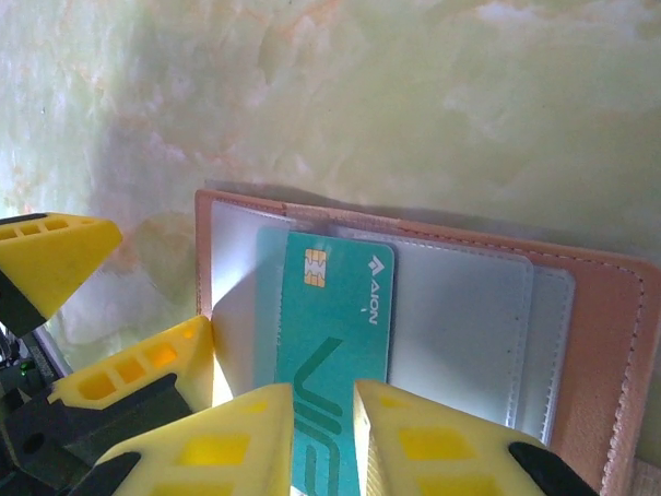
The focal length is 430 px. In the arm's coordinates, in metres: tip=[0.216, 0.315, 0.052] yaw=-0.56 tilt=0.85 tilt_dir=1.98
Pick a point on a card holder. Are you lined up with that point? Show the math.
Card holder: at (463, 321)
Spot straight below the gripper: (411, 362)
Offset right in the picture: about 0.015 m
Offset up in the picture: about 0.013 m
Picture right, in the arm's axes = (cos(yaw), sin(yaw)) = (cos(-0.56), sin(-0.56)) = (0.847, -0.531)
Picture up, in the arm's axes = (-sin(yaw), cos(yaw)) = (0.531, 0.847)
Move = offset right * picture right + offset up * picture up = 0.015 * (0.847, -0.531) + 0.013 * (0.531, 0.847) = (0.020, 0.003) m
Target = tip + move = (0.216, 0.315) + (0.020, 0.003) = (0.236, 0.318) m
Length of the move = sqrt(0.020^2 + 0.003^2) = 0.02022 m
Lined up (within 0.02 m)? 0.02022 >= 0.02, so no
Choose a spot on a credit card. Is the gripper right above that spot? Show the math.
Credit card: at (339, 300)
Spot straight below the gripper: (411, 362)
Offset right in the picture: about -0.023 m
Offset up in the picture: about 0.016 m
Picture right, in the arm's axes = (cos(yaw), sin(yaw)) = (cos(-0.56), sin(-0.56)) = (0.847, -0.531)
Picture up, in the arm's axes = (-sin(yaw), cos(yaw)) = (0.531, 0.847)
Move = offset right * picture right + offset up * picture up = -0.023 * (0.847, -0.531) + 0.016 * (0.531, 0.847) = (-0.011, 0.026) m
Target = tip + move = (0.216, 0.315) + (-0.011, 0.026) = (0.205, 0.341) m
Length of the move = sqrt((-0.011)^2 + 0.026^2) = 0.028 m
Lined up (within 0.02 m)? 0.028 >= 0.02, so no
